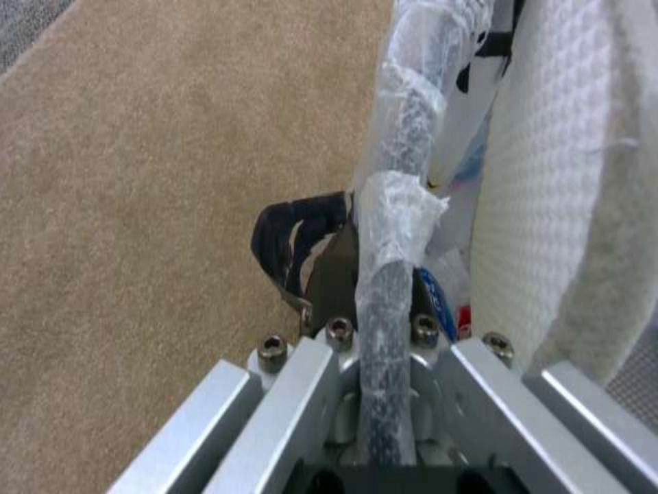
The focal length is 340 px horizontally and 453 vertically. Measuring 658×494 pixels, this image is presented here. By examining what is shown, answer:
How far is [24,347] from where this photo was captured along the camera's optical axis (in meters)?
0.307

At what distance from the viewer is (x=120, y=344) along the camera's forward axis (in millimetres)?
333

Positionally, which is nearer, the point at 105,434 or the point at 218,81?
the point at 105,434

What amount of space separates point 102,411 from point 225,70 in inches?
13.25

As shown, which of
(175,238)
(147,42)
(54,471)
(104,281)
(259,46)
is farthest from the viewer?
(259,46)

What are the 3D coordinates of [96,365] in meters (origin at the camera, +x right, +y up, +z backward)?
(-0.225, -0.084, -0.321)

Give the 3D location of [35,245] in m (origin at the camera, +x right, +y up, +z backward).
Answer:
(-0.293, 0.003, -0.331)

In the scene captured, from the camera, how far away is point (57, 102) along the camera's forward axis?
1.231 ft

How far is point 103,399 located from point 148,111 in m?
0.250

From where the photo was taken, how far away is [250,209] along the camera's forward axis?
41.4 cm

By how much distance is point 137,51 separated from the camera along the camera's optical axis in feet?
1.384

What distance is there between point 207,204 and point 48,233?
15.7 cm

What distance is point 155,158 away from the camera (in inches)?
15.46

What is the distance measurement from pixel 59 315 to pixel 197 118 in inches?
8.72

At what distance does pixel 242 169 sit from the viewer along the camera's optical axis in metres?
0.424

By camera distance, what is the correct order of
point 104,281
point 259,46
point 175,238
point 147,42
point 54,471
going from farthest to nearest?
point 259,46, point 147,42, point 175,238, point 104,281, point 54,471

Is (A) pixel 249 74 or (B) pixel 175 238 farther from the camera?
(A) pixel 249 74

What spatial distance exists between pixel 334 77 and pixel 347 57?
0.145 ft

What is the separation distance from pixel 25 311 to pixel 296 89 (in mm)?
365

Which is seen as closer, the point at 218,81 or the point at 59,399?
the point at 59,399

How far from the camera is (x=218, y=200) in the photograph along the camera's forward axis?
1.325 ft

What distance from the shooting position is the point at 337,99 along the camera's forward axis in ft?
1.643

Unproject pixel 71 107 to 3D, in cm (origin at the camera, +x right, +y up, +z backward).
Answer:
(-29.4, 12.2, -37.9)
